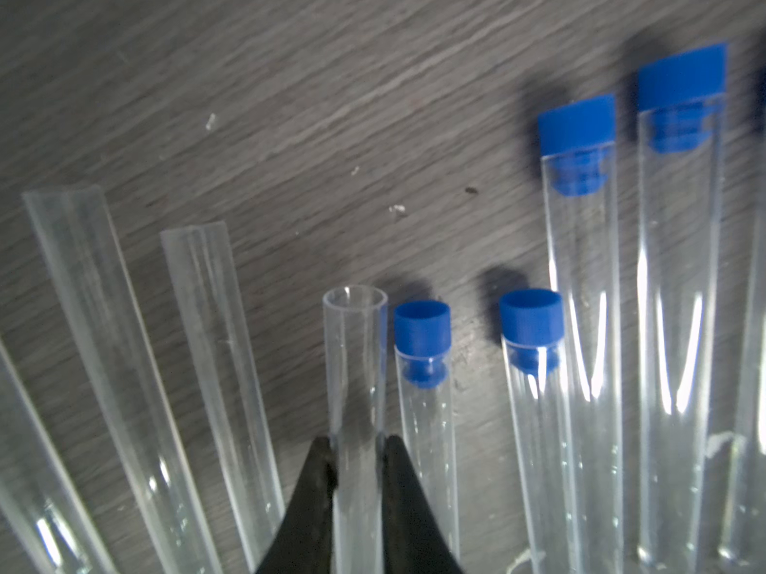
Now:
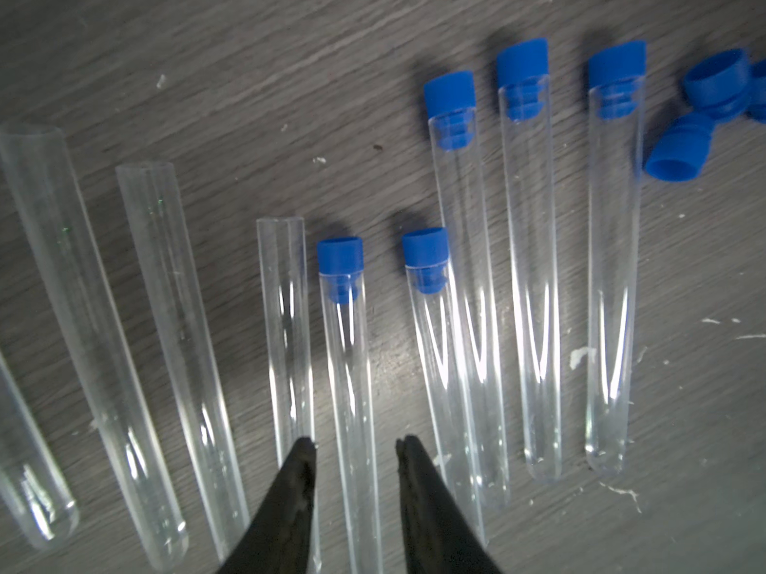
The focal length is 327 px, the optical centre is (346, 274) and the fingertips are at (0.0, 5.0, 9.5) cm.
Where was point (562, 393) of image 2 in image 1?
[694, 485]
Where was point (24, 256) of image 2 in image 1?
[63, 324]
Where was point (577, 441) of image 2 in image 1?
[708, 542]
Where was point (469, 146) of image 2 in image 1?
[598, 190]
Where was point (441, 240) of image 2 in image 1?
[553, 316]
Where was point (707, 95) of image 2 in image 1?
out of view
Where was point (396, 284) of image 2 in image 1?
[487, 353]
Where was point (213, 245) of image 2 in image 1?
[269, 310]
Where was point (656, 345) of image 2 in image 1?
out of view
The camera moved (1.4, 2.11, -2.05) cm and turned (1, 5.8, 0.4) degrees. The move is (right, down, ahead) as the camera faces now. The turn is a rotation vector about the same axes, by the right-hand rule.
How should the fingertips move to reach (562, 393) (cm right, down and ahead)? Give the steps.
In image 1: (694, 485)
Lens distortion: small
Corrected for the turn = (694, 485) rotated by (-1, -5.8, -0.4) degrees = (634, 471)
Parallax in y = 471 - 393 = 78 px
Pixels from centre = 471 - 274 = 197 px
Depth = (focal length * move down - pixels from centre * move ahead) / parallax = (327 * 2.11 - 197 * (-2.05)) / 78 = (689.97 - (-403.85)) / 78 = 1093.82 / 78 = 14.0 cm
Right of the camera ~ 9.2 cm
Down from the camera ~ 4.8 cm
From the fingertips = (right, down, depth) - fingertips = (9.2, 4.8, 14.0) - (0.0, 5.0, 9.5) = (9.2, -0.2, 4.5) cm
Would closing now pinch that exact spot? no
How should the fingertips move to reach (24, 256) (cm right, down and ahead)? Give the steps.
In image 1: (63, 324)
Lens distortion: small
Corrected for the turn = (63, 324) rotated by (-1, -5.8, -0.4) degrees = (-1, 338)
Parallax in y = 338 - 256 = 82 px
Pixels from centre = 338 - 274 = 64 px
Depth = (focal length * move down - pixels from centre * move ahead) / parallax = (327 * 2.11 - 64 * (-2.05)) / 82 = (689.97 - (-131.2)) / 82 = 821.17 / 82 = 10.0 cm
Right of the camera = (x - centre x) * depth / focal length = (24 - 346) * 10.0 / 327 = -9.8 cm
Down from the camera = (y - centre y) * depth / focal length = (256 - 274) * 10.0 / 327 = -0.6 cm
From the fingertips = (right, down, depth) - fingertips = (-9.8, -0.6, 10.0) - (0.0, 5.0, 9.5) = (-9.8, -5.6, 0.5) cm
Would closing now pinch that exact spot? no
